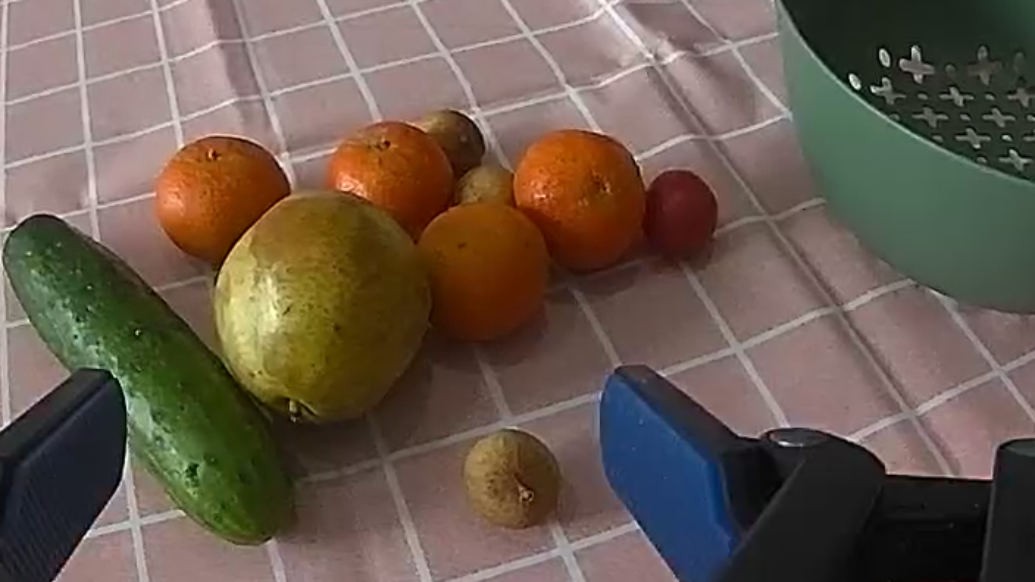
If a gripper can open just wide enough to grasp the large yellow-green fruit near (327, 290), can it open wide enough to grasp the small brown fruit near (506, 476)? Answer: Yes
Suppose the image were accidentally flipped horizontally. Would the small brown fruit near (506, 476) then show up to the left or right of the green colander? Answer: Right
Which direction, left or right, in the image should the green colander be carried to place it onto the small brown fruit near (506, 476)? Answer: Left
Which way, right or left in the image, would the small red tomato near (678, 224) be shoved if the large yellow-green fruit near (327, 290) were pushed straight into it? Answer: Right
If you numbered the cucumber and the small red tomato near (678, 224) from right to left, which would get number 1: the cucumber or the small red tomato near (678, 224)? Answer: The small red tomato
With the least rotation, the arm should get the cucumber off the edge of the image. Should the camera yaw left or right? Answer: Right
